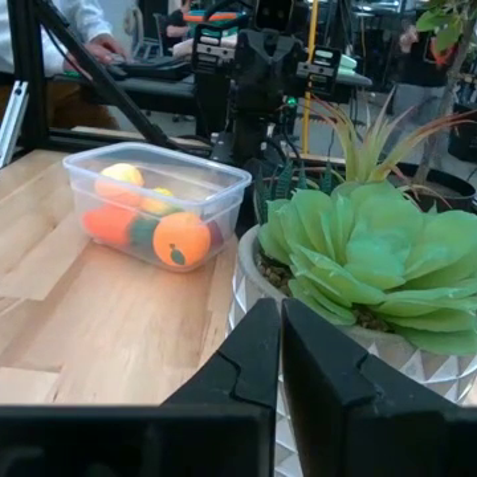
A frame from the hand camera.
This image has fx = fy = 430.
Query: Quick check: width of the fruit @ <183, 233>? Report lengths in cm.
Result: Approximately 5.4 cm.
